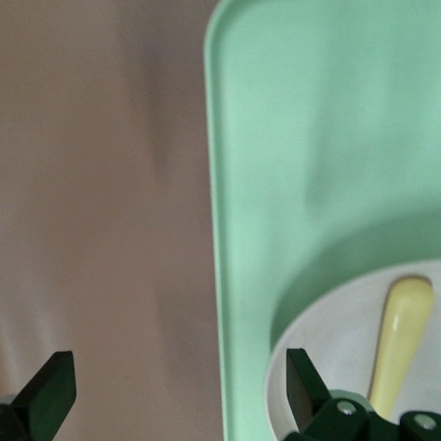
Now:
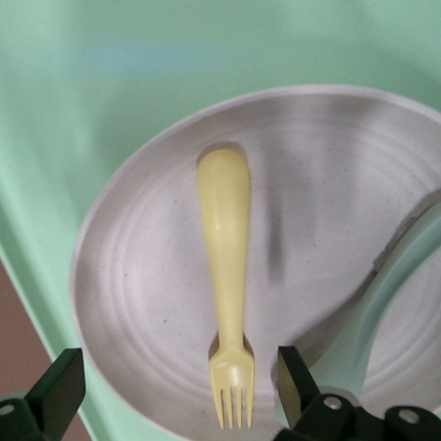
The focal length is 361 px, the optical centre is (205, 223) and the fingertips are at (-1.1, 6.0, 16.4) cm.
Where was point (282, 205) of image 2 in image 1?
out of view
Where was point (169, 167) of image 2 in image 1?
[370, 281]
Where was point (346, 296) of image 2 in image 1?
out of view
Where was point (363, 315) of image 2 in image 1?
out of view
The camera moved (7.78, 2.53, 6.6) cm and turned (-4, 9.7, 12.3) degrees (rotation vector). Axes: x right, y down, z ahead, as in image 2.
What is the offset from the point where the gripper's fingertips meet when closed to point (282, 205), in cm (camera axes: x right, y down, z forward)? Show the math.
Match in image 1: out of view, so can't triangulate
Depth ≈ 16.4 cm
Right of the camera = (x - centre x) × depth / focal length = (282 - 205) × 16.4 / 361 = 3.5 cm
Down from the camera = (y - centre y) × depth / focal length = (205 - 223) × 16.4 / 361 = -0.8 cm
From the fingertips = (right, down, depth) - fingertips = (3.5, -0.8, 16.4) - (-1.1, 6.0, 16.4) = (4.6, -6.8, 0.0) cm
Between the fingers? no
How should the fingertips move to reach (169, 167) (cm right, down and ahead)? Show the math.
Match in image 1: (370, 281)
Lens distortion: small
Corrected for the turn = (370, 281) rotated by (4, -9.7, -12.3) degrees = (306, 225)
Disparity in x = 306 - 169 = 137 px
Pixels from centre = 306 - 205 = 101 px
Depth = (focal length × move right - pixels from centre × move ahead) / disparity = (361 × 7.78 - 101 × 6.6) / 137 = (2808.58 - 666.6) / 137 = 2141.98 / 137 = 15.6 cm
Right of the camera = (x - centre x) × depth / focal length = (169 - 205) × 15.6 / 361 = -1.6 cm
Down from the camera = (y - centre y) × depth / focal length = (167 - 223) × 15.6 / 361 = -2.4 cm
From the fingertips = (right, down, depth) - fingertips = (-1.6, -2.4, 15.6) - (-1.1, 6.0, 16.4) = (-0.5, -8.4, -0.8) cm
Between the fingers? no
